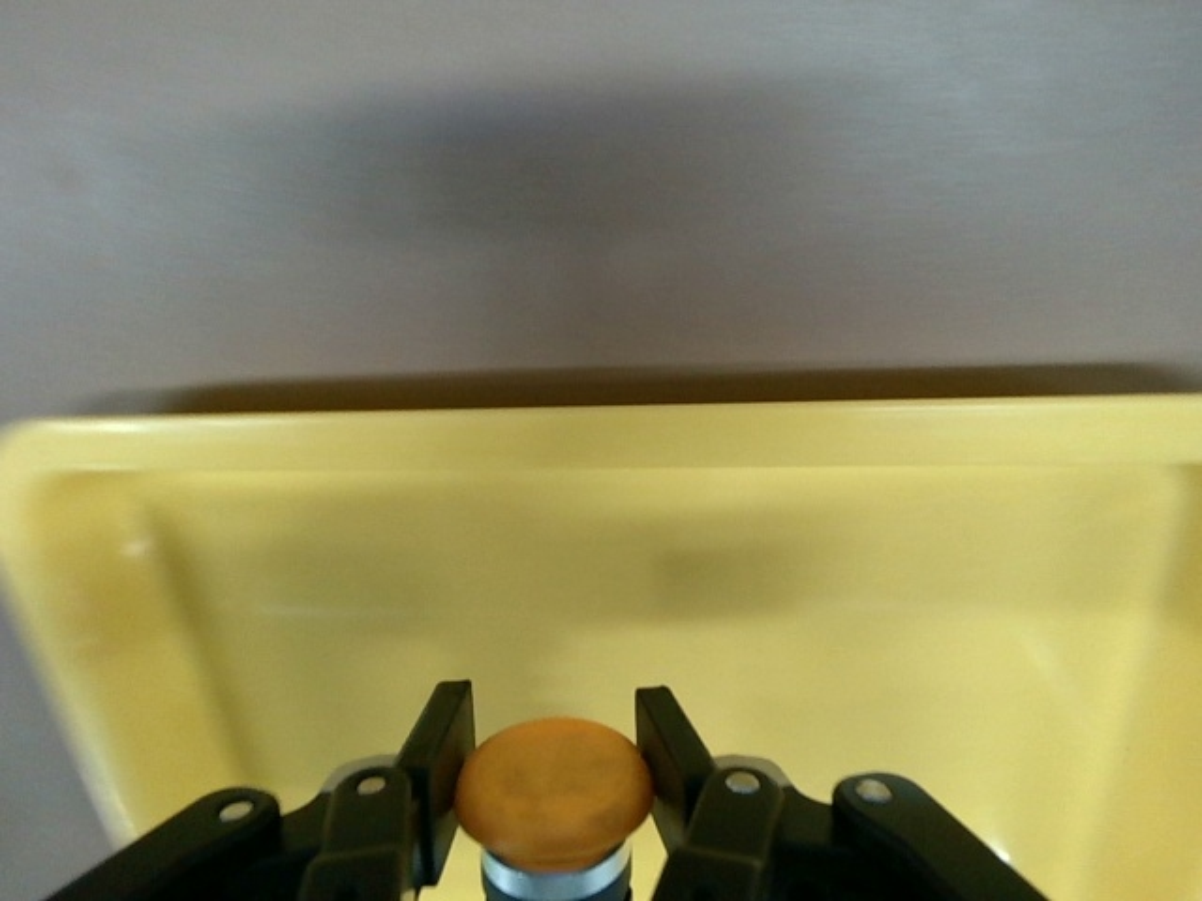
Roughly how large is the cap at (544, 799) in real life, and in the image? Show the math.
Actual span ≈ 3.1 cm
Endpoints: (491, 853), (613, 731)
Span in pixels = √((613 − 491)² + (853 − 731)²) = 173 px
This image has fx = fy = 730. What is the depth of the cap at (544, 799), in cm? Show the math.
Depth = focal length × actual span ÷ span in pixels = 730 × 3.1 ÷ 173 = 13.1 cm
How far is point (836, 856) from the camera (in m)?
0.10
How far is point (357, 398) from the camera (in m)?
0.20
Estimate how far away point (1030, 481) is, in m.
0.18
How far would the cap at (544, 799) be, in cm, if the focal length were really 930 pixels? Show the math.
Depth = focal length × actual span ÷ span in pixels = 930 × 3.1 ÷ 173 = 16.7 cm
